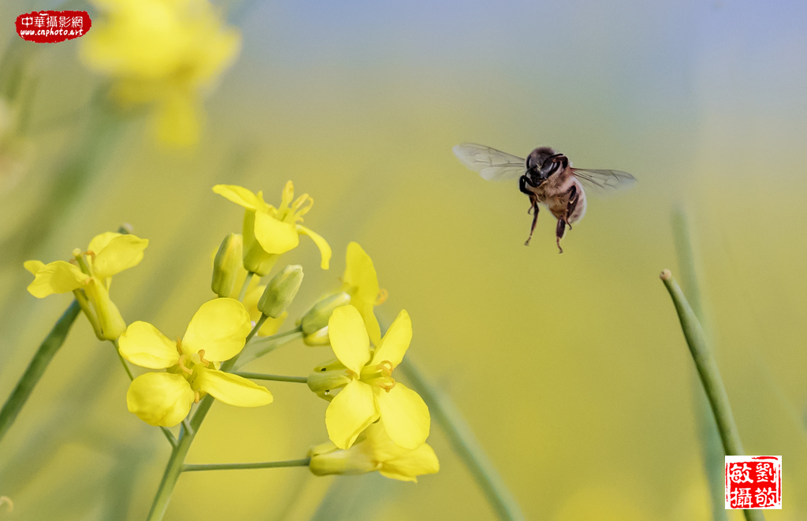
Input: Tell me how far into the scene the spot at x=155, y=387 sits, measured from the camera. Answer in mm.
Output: 69 mm
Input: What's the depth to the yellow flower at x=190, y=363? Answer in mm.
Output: 76 mm
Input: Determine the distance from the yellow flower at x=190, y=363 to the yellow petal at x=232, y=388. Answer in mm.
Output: 8 mm
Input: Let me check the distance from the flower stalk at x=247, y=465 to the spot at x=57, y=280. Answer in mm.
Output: 31 mm
